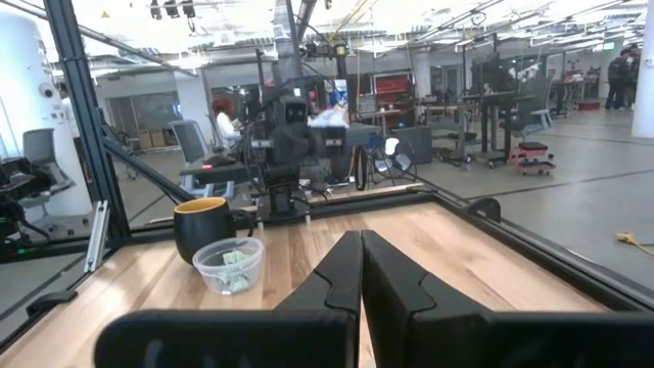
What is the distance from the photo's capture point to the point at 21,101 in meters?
3.162

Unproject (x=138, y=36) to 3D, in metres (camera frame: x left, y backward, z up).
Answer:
(2.107, -3.659, 1.661)

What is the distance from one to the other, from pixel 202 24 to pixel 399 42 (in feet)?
7.469

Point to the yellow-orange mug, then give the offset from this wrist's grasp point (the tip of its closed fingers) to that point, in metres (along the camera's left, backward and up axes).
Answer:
(202,227), offset (0.220, -0.446, -0.051)

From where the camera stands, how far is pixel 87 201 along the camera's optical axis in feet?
11.757

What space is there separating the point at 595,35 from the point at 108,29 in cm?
542.3

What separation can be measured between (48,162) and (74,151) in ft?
0.849

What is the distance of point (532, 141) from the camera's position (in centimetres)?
386.2

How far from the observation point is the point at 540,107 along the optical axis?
12.257 feet

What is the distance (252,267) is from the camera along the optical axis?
19.51 inches

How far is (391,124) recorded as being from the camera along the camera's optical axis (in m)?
4.014

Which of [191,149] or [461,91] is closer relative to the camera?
[191,149]

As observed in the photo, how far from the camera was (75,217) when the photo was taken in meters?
3.539

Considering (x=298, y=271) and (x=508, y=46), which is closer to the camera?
(x=298, y=271)

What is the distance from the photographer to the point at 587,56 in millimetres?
3881

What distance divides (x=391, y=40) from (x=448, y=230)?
3788 millimetres

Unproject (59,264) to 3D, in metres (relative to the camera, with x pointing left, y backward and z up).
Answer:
(0.546, -0.670, -0.159)
